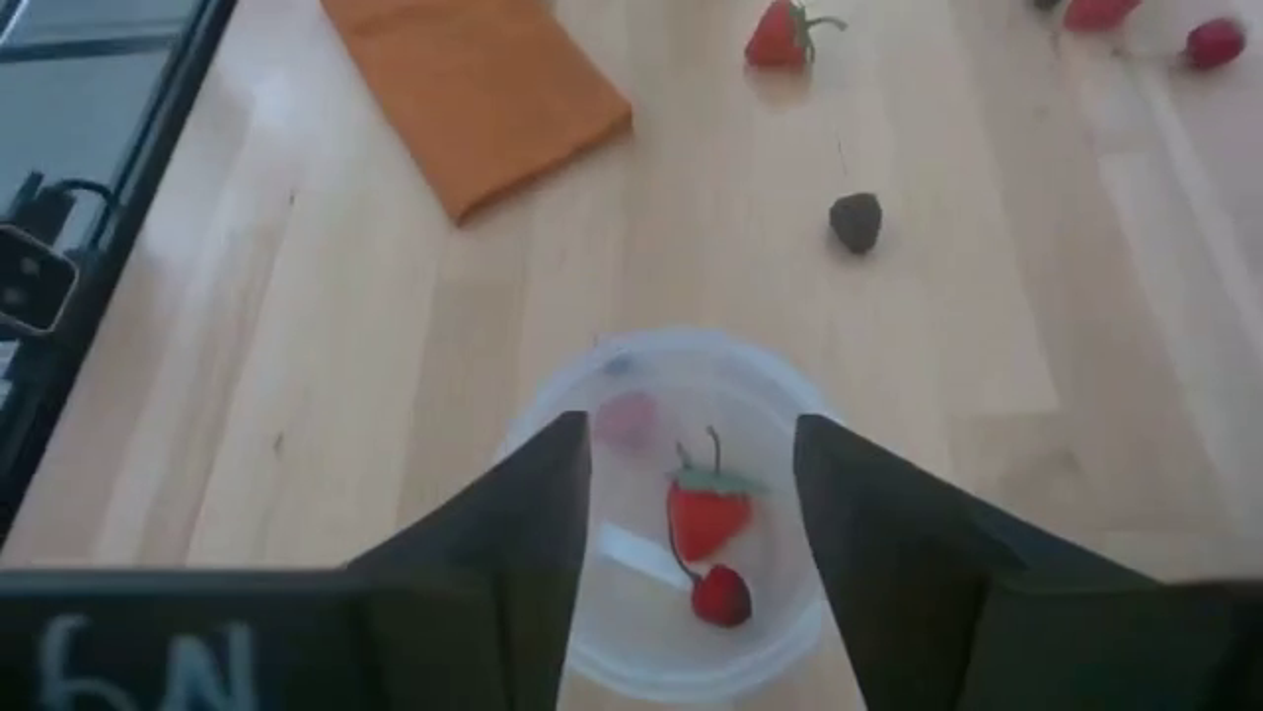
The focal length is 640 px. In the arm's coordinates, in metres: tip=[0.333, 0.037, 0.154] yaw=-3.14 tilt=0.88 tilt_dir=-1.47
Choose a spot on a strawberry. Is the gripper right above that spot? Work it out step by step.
Strawberry: pixel (705, 514)
Where the gripper would land: (705, 601)
Error right in the image ≈ 0.002 m
Error up in the image ≈ 0.029 m
Image right, in the arm's axes = (cos(yaw), sin(yaw)) = (cos(-3.14), sin(-3.14)) = (-1.000, -0.002)
Image up, in the arm's axes = (-sin(yaw), cos(yaw)) = (0.002, -1.000)
Move = error right × image right + error up × image up = 0.002 × (-1.000, -0.002) + 0.029 × (0.002, -1.000) = (-0.002, -0.029) m
New position = tip + move = (0.333, 0.037) + (-0.002, -0.029) = (0.331, 0.008) m
Length of the move = √((-0.002)² + (-0.029)²) = 0.029 m
Lined up (within 0.02 m)? 0.029 ≥ 0.02, so no
